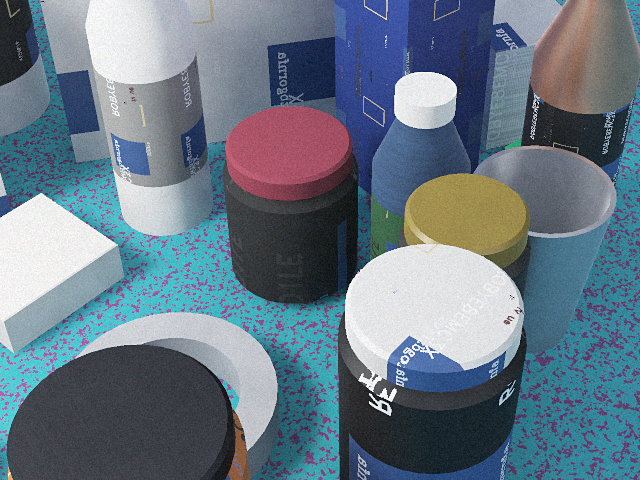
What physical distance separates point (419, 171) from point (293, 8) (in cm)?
20.8

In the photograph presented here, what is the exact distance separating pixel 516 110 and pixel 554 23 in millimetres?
149

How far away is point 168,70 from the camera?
586 millimetres

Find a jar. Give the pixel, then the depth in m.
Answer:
(429, 367), 0.383 m

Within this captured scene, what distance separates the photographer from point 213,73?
695 mm

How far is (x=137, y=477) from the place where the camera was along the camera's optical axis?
0.364 m

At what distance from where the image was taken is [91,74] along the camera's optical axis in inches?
26.60

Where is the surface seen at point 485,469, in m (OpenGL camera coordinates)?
(0.068, -0.095, -0.430)

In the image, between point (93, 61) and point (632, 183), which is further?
point (632, 183)

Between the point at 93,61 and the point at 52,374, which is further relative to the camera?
the point at 93,61

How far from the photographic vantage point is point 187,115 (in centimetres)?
61.4

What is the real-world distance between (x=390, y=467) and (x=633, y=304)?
0.815ft

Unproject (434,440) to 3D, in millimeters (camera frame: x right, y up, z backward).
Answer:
(44, -78, -405)

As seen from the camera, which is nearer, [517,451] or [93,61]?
[517,451]

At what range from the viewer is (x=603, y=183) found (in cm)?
54.4

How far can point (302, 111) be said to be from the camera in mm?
597

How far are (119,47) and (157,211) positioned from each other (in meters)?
0.118

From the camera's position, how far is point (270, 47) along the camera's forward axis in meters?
0.691
